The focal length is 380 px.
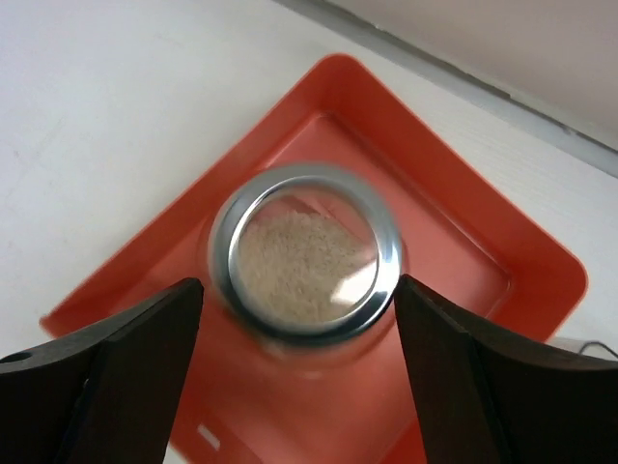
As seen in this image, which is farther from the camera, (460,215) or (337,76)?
(460,215)

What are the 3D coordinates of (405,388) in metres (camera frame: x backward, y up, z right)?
(-0.233, -0.094, 0.058)

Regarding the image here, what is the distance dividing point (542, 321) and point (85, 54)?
323 millimetres

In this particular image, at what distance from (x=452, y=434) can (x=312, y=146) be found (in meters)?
0.20

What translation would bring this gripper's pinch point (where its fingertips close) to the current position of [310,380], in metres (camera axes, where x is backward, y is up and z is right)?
(-0.080, -0.068, 0.005)

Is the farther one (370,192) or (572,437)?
(370,192)

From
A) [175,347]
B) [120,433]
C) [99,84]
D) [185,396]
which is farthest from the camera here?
[99,84]

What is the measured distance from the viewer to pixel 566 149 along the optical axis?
28.3cm

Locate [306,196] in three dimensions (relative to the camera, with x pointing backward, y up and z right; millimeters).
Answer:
(-143, 14, -2)

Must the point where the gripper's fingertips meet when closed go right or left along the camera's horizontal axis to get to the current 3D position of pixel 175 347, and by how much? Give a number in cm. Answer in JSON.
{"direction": "left", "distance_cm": 3.8}

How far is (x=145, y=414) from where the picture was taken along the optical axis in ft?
0.33

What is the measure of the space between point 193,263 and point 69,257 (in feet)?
0.25

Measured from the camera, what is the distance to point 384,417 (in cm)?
22.9

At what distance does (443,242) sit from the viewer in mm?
250

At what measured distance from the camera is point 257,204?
138 millimetres

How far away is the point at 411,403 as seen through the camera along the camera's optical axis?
9.13 inches

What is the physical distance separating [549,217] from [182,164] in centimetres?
25.1

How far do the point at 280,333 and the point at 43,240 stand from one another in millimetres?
183

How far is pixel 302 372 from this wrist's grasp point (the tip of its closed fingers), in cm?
10.3

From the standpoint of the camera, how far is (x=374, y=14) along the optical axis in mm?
277

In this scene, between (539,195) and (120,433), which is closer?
(120,433)

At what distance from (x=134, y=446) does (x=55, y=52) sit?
26.5 centimetres

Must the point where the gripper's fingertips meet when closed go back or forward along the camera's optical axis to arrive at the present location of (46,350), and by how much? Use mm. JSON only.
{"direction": "back", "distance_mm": 70}

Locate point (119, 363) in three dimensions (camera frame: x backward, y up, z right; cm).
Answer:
(-8.6, -2.9, -4.4)

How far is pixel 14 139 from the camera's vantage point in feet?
0.78

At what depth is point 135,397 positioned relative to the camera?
9.4 cm

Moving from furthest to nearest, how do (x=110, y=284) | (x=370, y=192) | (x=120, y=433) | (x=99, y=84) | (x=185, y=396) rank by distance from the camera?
(x=99, y=84)
(x=185, y=396)
(x=110, y=284)
(x=370, y=192)
(x=120, y=433)
